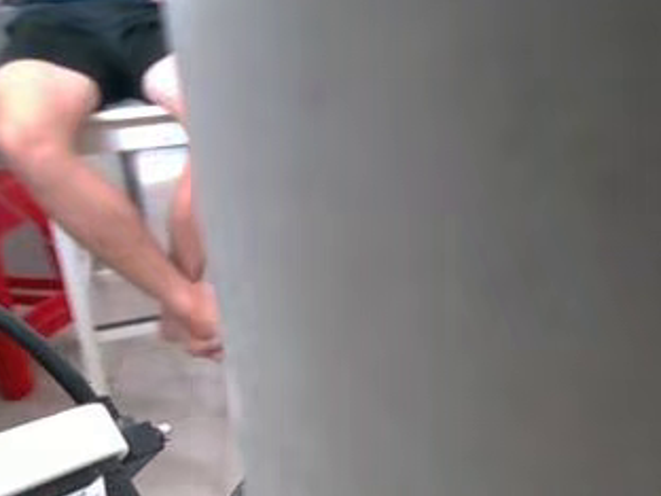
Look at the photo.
Estimate depth: point [320, 198].
4.9 centimeters
How far back from the lens is point [221, 22]?
5.1 centimeters
Is the camera closer to point [596, 444] than to point [111, 454]?
yep
How much distance separates the camera from point [346, 276]?
5.0 centimeters
How far off is point [346, 276] from point [320, 198]?
0.5 centimeters
Range to point [532, 465]?
4.7 centimeters
